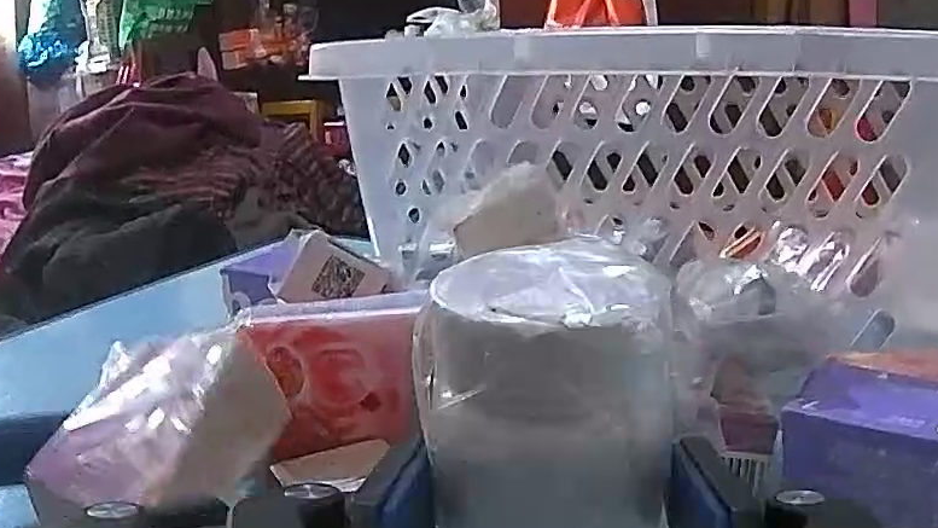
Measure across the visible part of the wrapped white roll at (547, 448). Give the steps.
Physical size ≈ 3.5 cm
Opposite edges: (431, 457), (670, 440)
Size in the image = √((670 - 431)² + (457 - 440)²) = 240 px
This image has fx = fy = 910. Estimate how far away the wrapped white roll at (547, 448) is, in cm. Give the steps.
Distance from the camera = focal length · physical size / size in the image = 910 · 3.5 / 240 = 13.3 cm
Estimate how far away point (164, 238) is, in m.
1.08
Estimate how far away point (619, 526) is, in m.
0.13
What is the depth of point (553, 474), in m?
0.12
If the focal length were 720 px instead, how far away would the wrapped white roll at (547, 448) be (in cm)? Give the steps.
Distance from the camera = focal length · physical size / size in the image = 720 · 3.5 / 240 = 10.5 cm
